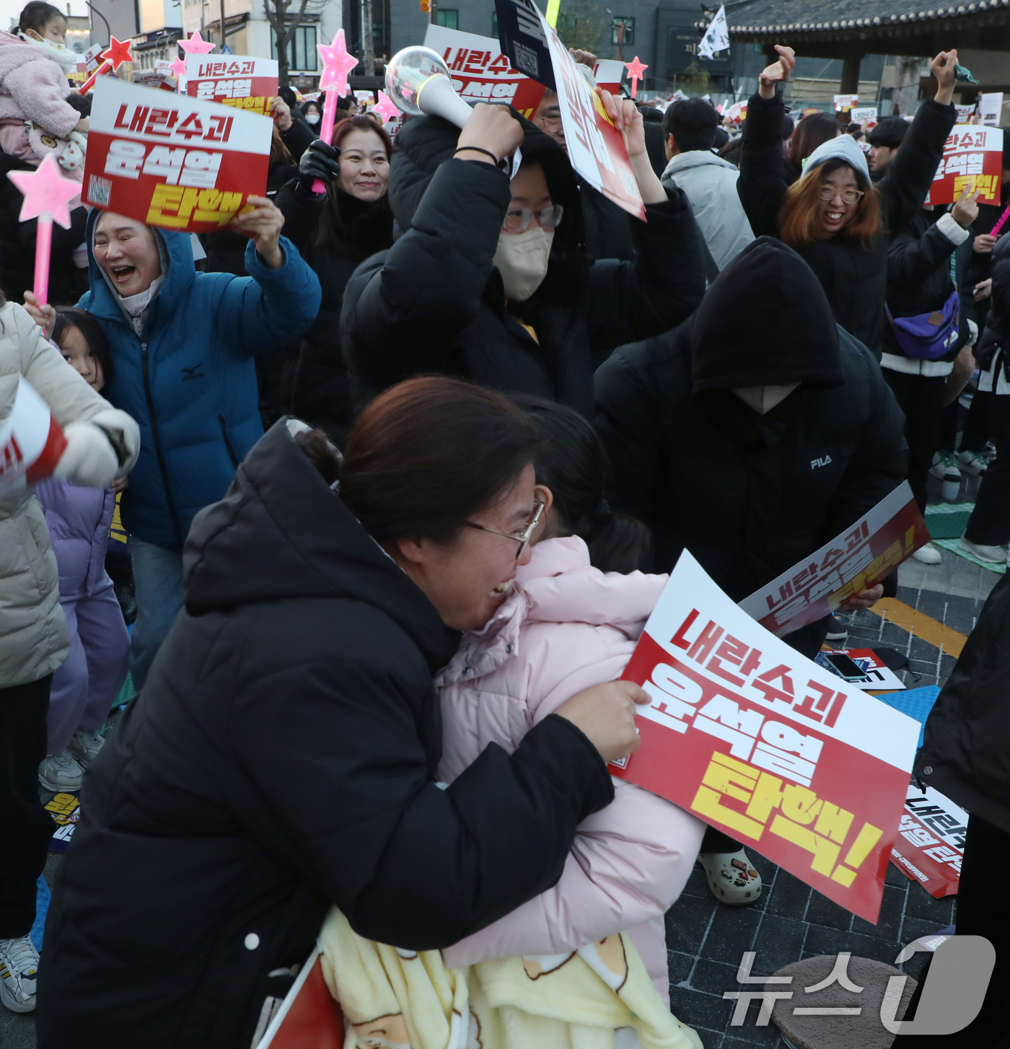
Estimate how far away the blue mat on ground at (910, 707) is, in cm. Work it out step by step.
Opposite edges: (877, 698), (937, 698)
Actual size ≈ 23.2 cm
Apparent size = 937 - 877 = 60 px
Focal length ≈ 1010 px
Distance from the camera = focal length * actual size / apparent size = 1010 * 23.2 / 60 = 390.5 cm
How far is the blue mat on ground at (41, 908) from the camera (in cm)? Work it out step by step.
Opposite edges: (45, 878), (36, 950)
Actual size ≈ 20.2 cm
Apparent size = sqrt((45 - 36)^2 + (950 - 878)^2) = 73 px
Distance from the camera = focal length * actual size / apparent size = 1010 * 20.2 / 73 = 279.5 cm
